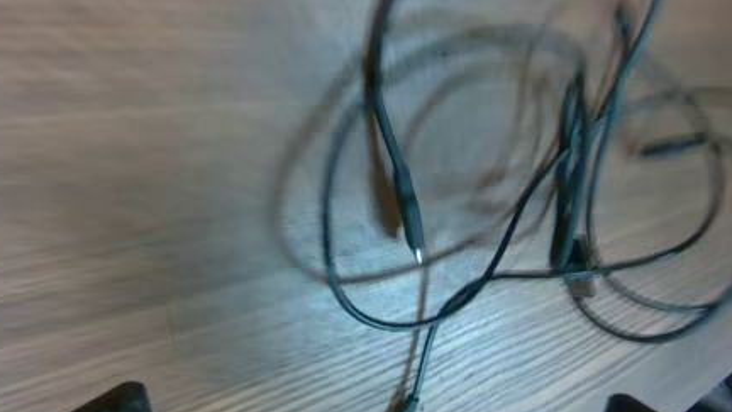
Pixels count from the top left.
The camera sees the spot at pixel [451, 397] at a depth of 29 cm.
As the crow flies, the spot at pixel [24, 82] to the spot at pixel [524, 138] is 19 cm.
From the camera's viewpoint, the farther of the spot at pixel [24, 82] and the spot at pixel [44, 312] is the spot at pixel [44, 312].
Of the spot at pixel [53, 336] and the spot at pixel [524, 138], the more distant from the viewpoint is the spot at pixel [524, 138].
The vector from the spot at pixel [44, 312] to the spot at pixel [451, 397] has a length of 21 cm.
In the depth comparison of the spot at pixel [385, 324] and the spot at pixel [78, 109], the closer one is the spot at pixel [78, 109].
A straight line from the spot at pixel [78, 109] to the spot at pixel [53, 336] would be 7 cm long.
